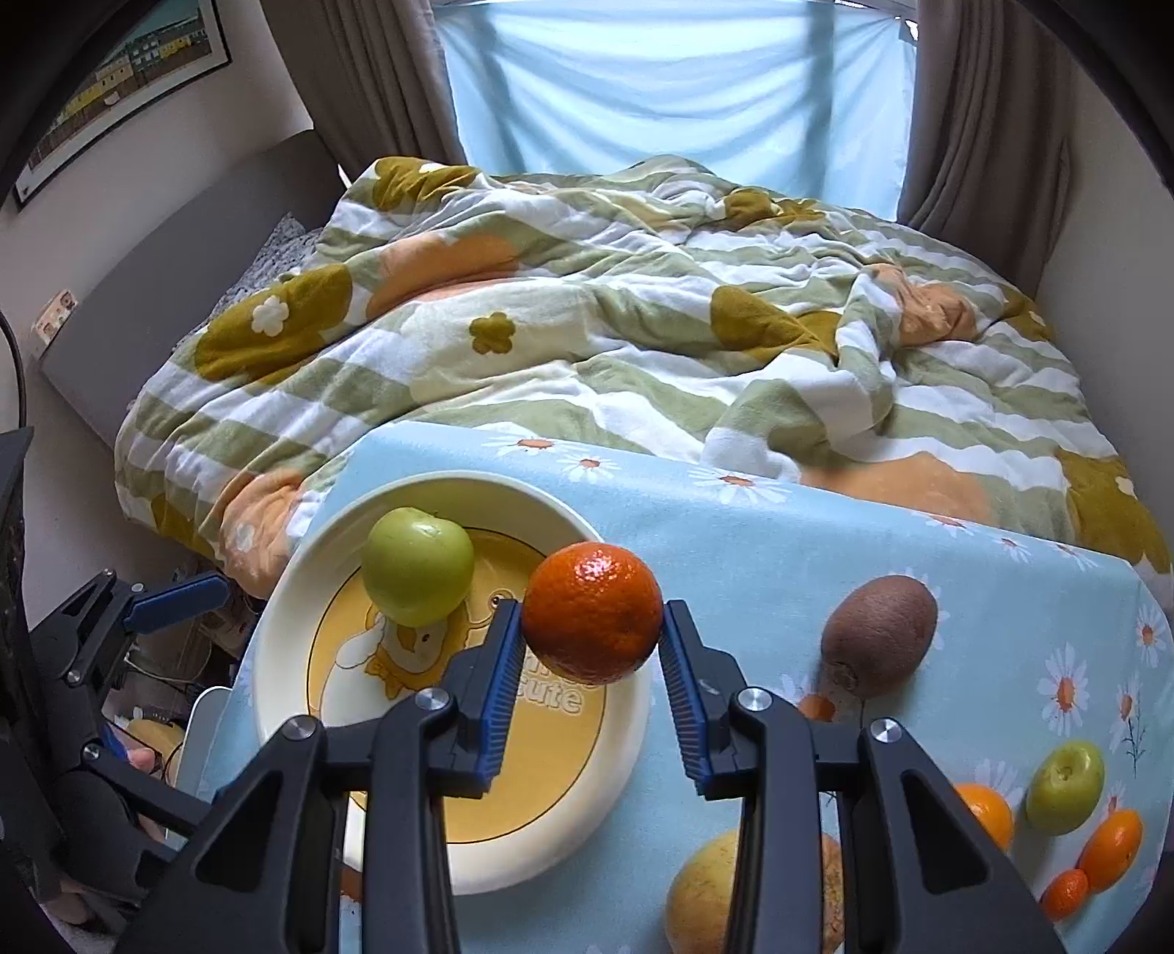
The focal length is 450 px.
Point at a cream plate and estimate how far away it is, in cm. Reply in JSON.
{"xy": [332, 660], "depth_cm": 20.6}
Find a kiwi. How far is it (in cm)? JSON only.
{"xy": [878, 634], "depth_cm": 15.5}
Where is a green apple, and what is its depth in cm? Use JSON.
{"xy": [417, 558], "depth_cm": 18.3}
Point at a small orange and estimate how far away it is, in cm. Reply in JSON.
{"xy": [593, 607], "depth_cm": 10.6}
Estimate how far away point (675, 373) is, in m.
0.549
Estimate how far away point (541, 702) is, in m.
0.188
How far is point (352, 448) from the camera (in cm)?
57.1
